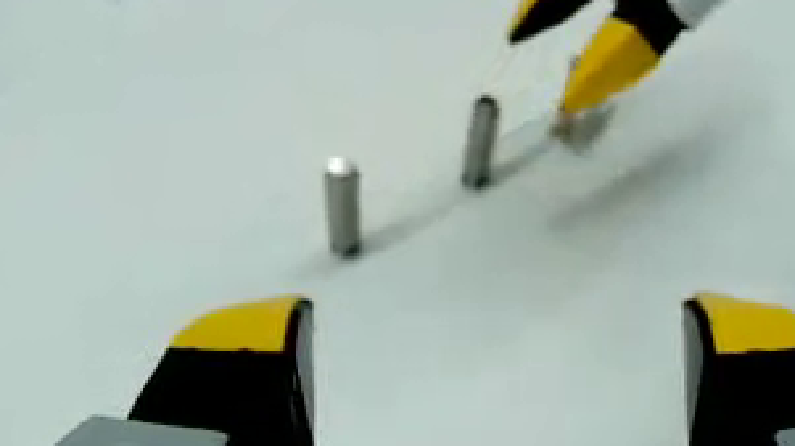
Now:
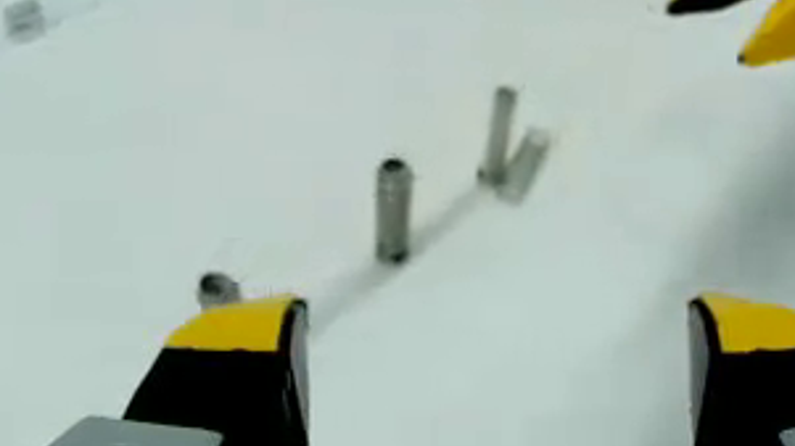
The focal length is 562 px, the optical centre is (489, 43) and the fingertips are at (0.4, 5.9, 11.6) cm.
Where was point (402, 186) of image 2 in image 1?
[491, 120]
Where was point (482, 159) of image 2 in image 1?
[554, 120]
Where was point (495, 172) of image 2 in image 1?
[565, 131]
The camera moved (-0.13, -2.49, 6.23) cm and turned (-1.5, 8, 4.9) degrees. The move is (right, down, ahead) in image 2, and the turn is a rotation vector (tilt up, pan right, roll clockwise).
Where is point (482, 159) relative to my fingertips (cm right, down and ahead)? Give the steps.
In image 1: (554, 120)
Lens distortion: small
Without the rotation = (554, 120) rotated by (1.5, -8, -4.9) degrees = (481, 102)
Disparity in y = 102 − 159 = -57 px
Pixels from centre = 102 − 43 = 59 px
Depth = (focal length × move down − pixels from centre × move ahead) ÷ disparity = (562 × (-2.49) − 59 × 6.23) ÷ (-57) = (-1399.38 − 367.57) ÷ (-57) = -1766.95 ÷ (-57) = 31.0 cm
Right of the camera ≈ -0.4 cm
Down from the camera ≈ 6.6 cm
From the fingertips = (right, down, depth) − fingertips = (-0.4, 6.6, 31.0) − (0.4, 5.9, 11.6) = (-0.8, 0.7, 19.4) cm
Between the fingers? no
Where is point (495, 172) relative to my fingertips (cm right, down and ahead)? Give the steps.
In image 1: (565, 131)
Lens distortion: small
Without the rotation = (565, 131) rotated by (1.5, -8, -4.9) degrees = (493, 112)
Disparity in y = 112 − 172 = -60 px
Pixels from centre = 112 − 43 = 69 px
Depth = (focal length × move down − pixels from centre × move ahead) ÷ disparity = (562 × (-2.49) − 69 × 6.23) ÷ (-60) = (-1399.38 − 429.87) ÷ (-60) = -1829.25 ÷ (-60) = 30.5 cm
Right of the camera ≈ 0.3 cm
Down from the camera ≈ 7.2 cm
From the fingertips = (right, down, depth) − fingertips = (0.3, 7.2, 30.5) − (0.4, 5.9, 11.6) = (-0.1, 1.3, 18.9) cm
Between the fingers? no
